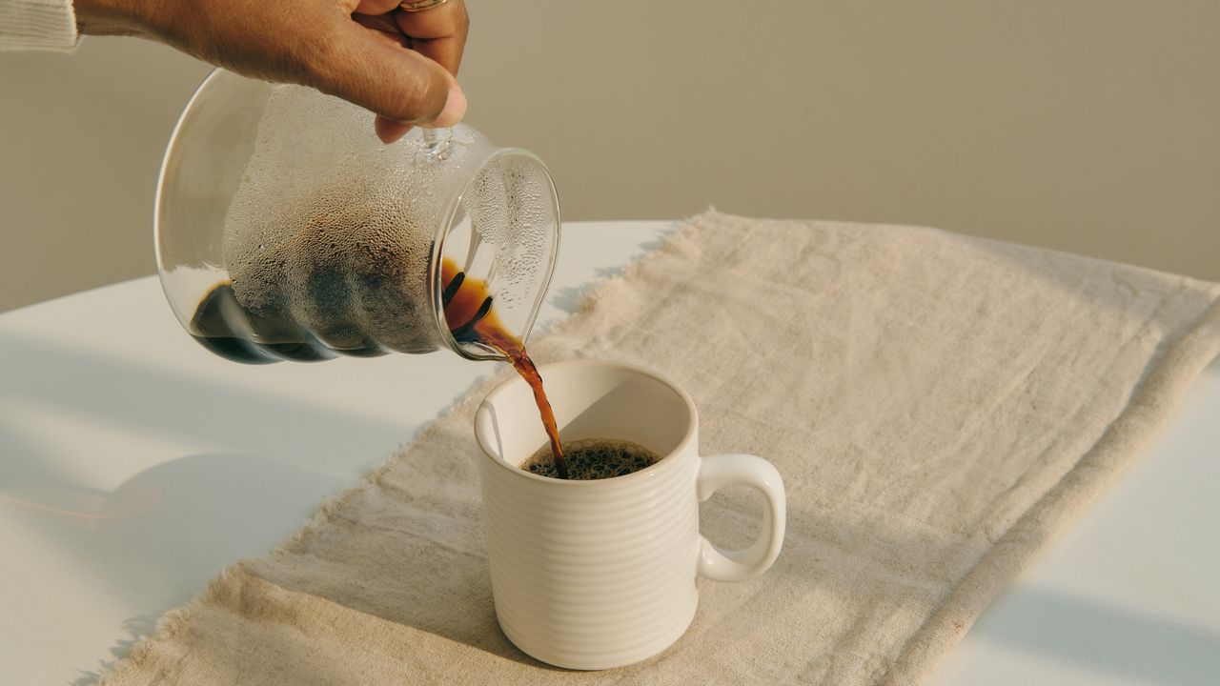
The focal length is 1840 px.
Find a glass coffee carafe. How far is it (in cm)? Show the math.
Location: (342, 227)
Edges: (159, 205), (554, 252)
Size in the image = √((554 - 159)² + (252 - 205)²) = 398 px
Physical size ≈ 15.0 cm
Depth = focal length · physical size / size in the image = 1840 · 15.0 / 398 = 69.3 cm
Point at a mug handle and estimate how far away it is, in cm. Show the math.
Location: (770, 515)
Edges: (741, 580), (743, 454)
Size in the image = √((743 - 741)² + (580 - 454)²) = 126 px
Physical size ≈ 4.7 cm
Depth = focal length · physical size / size in the image = 1840 · 4.7 / 126 = 68.6 cm
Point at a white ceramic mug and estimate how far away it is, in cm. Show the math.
Location: (606, 526)
Edges: (597, 363), (617, 665)
Size in the image = √((617 - 597)² + (665 - 363)²) = 303 px
Physical size ≈ 11.3 cm
Depth = focal length · physical size / size in the image = 1840 · 11.3 / 303 = 68.6 cm
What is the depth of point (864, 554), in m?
0.75
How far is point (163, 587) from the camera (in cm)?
74.2
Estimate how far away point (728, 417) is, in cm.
83.9
